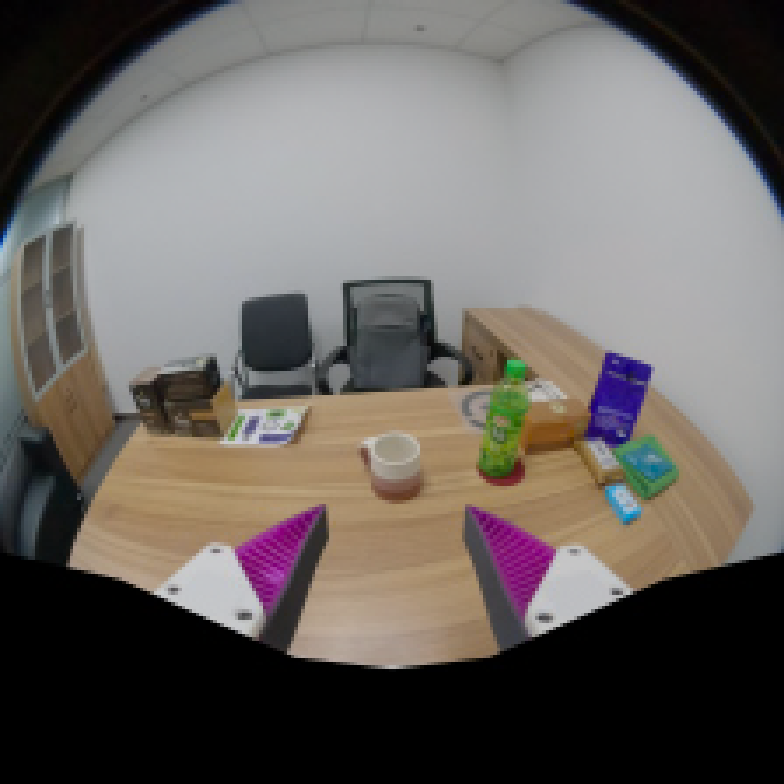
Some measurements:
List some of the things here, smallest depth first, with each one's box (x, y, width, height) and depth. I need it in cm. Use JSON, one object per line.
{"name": "blue small packet", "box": [606, 483, 34, 42], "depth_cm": 38.1}
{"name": "green plastic bottle", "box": [480, 360, 48, 120], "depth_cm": 42.6}
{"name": "brown snack package", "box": [574, 438, 52, 48], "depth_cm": 44.7}
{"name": "green snack package", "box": [612, 434, 67, 66], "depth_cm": 45.6}
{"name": "purple pouch bag", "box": [584, 354, 67, 94], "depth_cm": 48.7}
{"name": "white mug", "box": [360, 434, 60, 66], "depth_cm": 49.2}
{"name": "brown cardboard box", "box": [522, 399, 70, 56], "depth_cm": 49.6}
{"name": "brown cardboard box", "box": [130, 368, 42, 66], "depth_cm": 52.0}
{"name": "brown cardboard box", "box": [164, 382, 74, 56], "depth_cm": 55.8}
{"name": "white paper booklet", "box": [220, 406, 88, 42], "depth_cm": 61.6}
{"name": "gray backpack", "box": [350, 294, 77, 98], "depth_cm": 125.1}
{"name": "wooden cabinet", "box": [462, 312, 46, 73], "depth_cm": 126.0}
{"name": "black office chair", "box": [315, 280, 157, 116], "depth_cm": 126.2}
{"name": "black office chair", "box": [234, 294, 84, 105], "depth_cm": 144.1}

